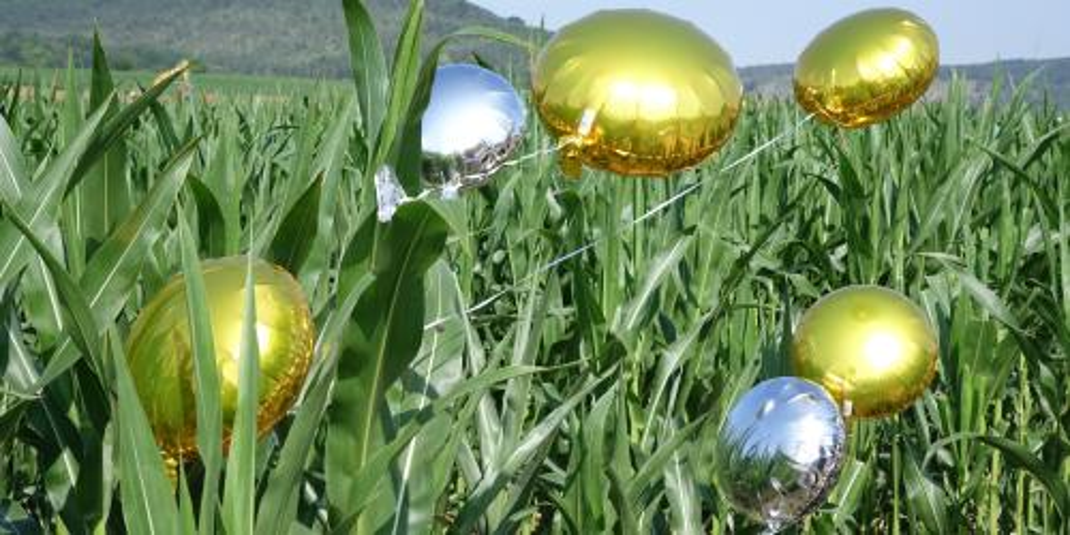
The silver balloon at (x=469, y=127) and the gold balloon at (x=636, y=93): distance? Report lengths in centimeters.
28.7

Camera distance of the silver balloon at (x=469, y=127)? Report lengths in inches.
142.9

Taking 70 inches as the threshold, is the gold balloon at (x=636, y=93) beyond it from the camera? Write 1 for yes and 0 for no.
1

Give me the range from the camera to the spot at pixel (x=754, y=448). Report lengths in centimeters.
363.5

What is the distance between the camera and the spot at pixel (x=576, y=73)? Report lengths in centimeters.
359.0

